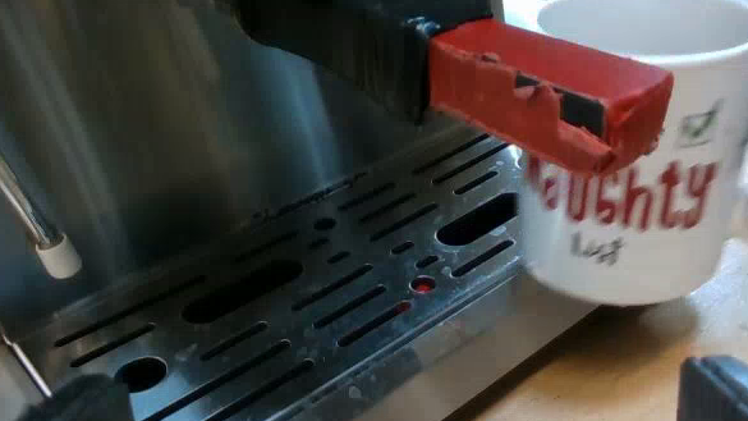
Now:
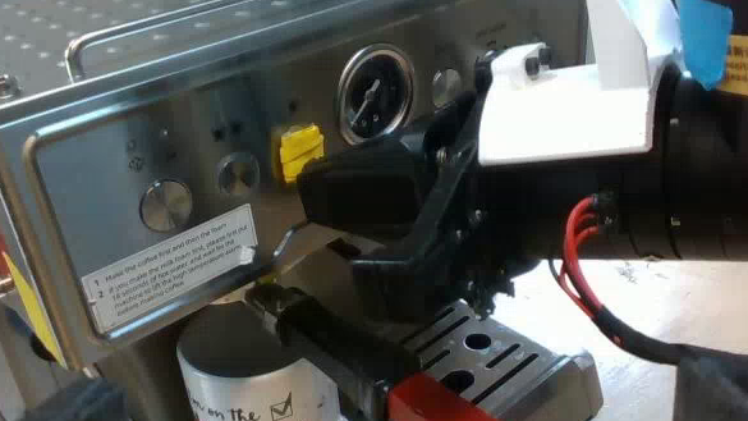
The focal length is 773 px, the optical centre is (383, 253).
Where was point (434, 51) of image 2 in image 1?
out of view
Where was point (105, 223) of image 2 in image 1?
out of view
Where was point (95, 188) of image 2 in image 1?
out of view
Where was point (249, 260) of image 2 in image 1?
out of view
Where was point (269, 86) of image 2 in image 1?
out of view
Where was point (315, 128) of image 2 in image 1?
out of view
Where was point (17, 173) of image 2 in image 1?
out of view
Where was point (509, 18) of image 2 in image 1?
out of view
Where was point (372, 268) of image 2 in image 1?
out of view
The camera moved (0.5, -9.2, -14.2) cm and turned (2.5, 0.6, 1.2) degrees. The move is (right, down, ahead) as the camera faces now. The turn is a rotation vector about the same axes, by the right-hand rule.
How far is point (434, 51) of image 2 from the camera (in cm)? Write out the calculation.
Match in image 1: out of view, so can't triangulate
Depth by eye ≈ 34.7 cm
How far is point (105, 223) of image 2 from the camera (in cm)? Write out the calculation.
Match in image 1: out of view, so can't triangulate
Depth by eye ≈ 26.6 cm
